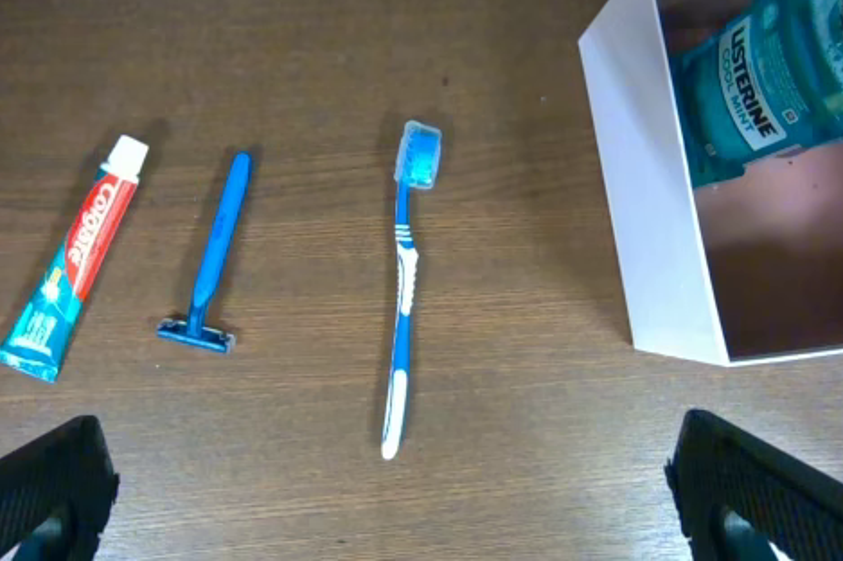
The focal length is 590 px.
Q: To check whether a tray fits between them, you run a ruler from the toothpaste tube toward the mouthwash bottle @ x=793, y=83. Which way in the picture does it point, left or right?
1: right 2: left
A: 1: right
Q: Which way could the mouthwash bottle @ x=793, y=83 slide in the image and risk hitting the toothpaste tube, left or right?
1: right 2: left
A: 2: left
